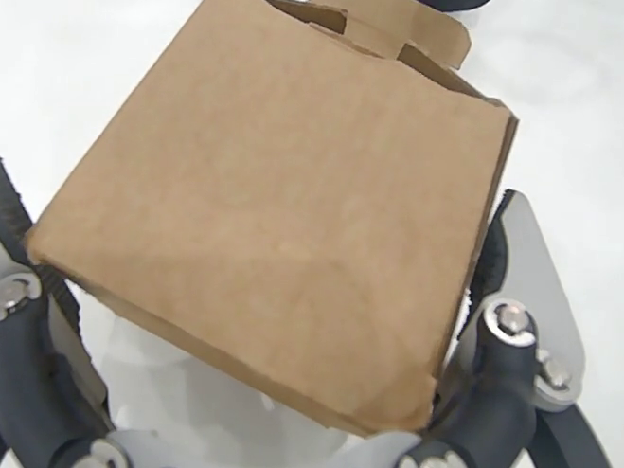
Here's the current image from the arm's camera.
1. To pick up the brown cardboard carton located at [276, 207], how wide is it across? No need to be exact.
approximately 3 inches
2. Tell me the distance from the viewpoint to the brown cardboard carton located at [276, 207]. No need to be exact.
approximately 4 inches
